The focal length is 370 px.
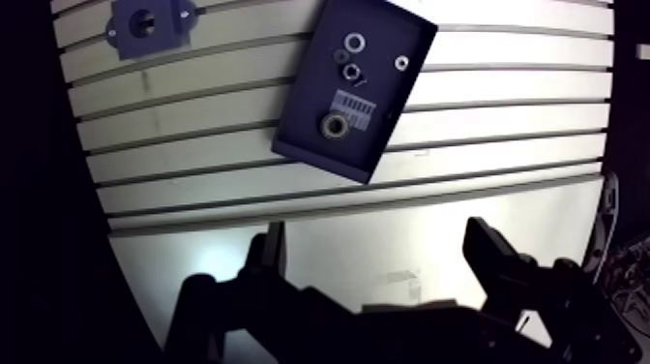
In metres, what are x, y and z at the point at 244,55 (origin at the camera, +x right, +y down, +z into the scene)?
(-0.078, -0.152, 0.411)

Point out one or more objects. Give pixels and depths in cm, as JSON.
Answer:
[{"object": "housing", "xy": [143, 25], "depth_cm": 38.3}, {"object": "slotted table", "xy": [502, 126], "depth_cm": 45.2}, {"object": "dark tray", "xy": [305, 136], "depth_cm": 44.8}, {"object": "label", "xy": [355, 105], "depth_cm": 43.2}, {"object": "bearing", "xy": [335, 124], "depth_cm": 43.9}]

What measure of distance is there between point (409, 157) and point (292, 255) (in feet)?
0.689

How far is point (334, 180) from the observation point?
0.479 meters

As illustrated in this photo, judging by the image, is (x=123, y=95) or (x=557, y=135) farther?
(x=557, y=135)

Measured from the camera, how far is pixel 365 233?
1.661ft

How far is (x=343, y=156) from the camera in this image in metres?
0.459

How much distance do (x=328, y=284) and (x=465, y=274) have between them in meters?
0.218

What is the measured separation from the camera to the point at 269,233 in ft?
0.493

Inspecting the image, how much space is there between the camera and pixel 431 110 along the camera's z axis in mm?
444

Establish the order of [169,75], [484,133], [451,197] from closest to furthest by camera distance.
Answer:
[169,75], [484,133], [451,197]

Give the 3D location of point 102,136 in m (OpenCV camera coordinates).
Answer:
(-0.283, -0.068, 0.444)

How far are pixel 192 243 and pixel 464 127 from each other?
15.90 inches

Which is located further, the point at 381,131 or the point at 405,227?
the point at 405,227

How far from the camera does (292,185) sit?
48.1cm

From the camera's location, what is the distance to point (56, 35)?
1.252ft

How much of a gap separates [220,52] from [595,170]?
0.596 m

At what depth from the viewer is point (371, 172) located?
444mm
